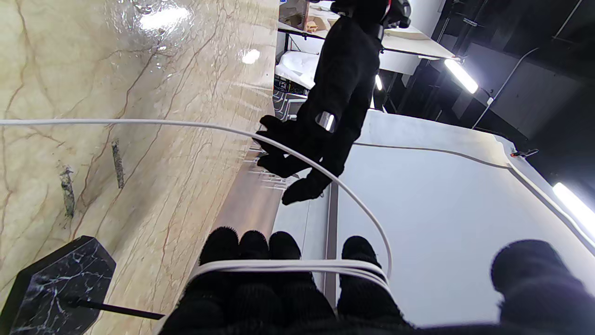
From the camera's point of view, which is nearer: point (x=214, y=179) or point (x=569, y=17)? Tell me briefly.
Point (x=214, y=179) is nearer the lens.

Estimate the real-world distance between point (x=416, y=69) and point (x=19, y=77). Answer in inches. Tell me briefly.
About 221.0 inches.

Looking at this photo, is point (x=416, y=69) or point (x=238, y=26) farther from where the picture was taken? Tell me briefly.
My answer is point (x=416, y=69).

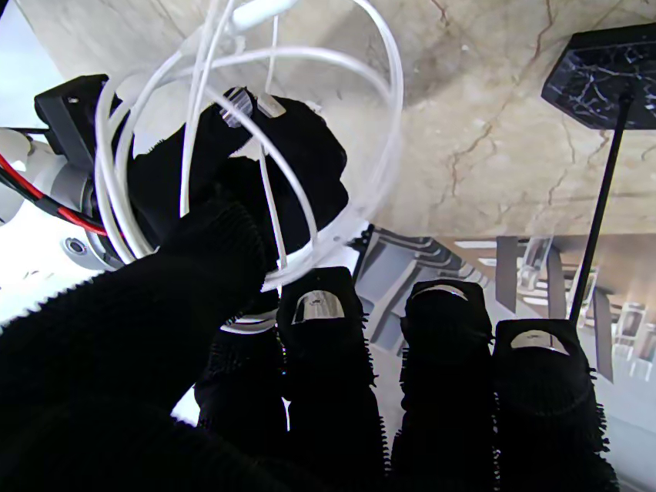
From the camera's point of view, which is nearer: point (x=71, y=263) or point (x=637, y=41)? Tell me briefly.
Point (x=637, y=41) is nearer the lens.

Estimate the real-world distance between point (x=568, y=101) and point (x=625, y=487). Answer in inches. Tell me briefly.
About 16.6 inches.

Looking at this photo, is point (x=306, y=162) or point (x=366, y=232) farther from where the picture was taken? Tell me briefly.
My answer is point (x=366, y=232).

